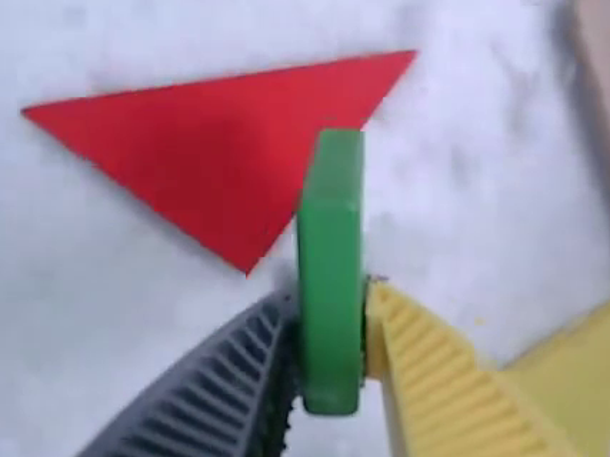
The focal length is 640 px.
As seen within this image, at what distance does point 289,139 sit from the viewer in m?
0.16

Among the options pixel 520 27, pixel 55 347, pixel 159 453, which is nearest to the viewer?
pixel 159 453

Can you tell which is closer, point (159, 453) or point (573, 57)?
point (159, 453)

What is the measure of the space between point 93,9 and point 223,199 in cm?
5.6

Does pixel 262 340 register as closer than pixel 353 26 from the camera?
Yes

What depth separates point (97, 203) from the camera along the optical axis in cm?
17.2

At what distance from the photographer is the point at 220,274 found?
0.573 ft

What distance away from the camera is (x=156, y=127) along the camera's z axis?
0.520 ft

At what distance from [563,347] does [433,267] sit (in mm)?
39

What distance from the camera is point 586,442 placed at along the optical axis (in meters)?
0.17

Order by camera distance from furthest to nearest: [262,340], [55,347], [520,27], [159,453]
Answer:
1. [55,347]
2. [520,27]
3. [262,340]
4. [159,453]

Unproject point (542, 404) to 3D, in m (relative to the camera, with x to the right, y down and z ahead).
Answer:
(0.062, 0.046, 0.169)

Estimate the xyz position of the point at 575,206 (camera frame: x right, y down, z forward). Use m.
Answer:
(0.071, -0.006, 0.164)

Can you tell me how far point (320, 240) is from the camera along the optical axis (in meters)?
0.10

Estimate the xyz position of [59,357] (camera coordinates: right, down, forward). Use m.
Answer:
(-0.066, 0.034, 0.183)

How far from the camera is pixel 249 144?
15.8cm

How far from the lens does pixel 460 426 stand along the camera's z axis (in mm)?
91

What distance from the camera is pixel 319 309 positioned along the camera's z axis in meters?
0.11

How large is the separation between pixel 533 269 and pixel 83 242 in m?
0.12

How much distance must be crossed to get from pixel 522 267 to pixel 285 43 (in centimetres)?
8.5

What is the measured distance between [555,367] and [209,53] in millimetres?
120

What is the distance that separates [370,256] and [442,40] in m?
0.06
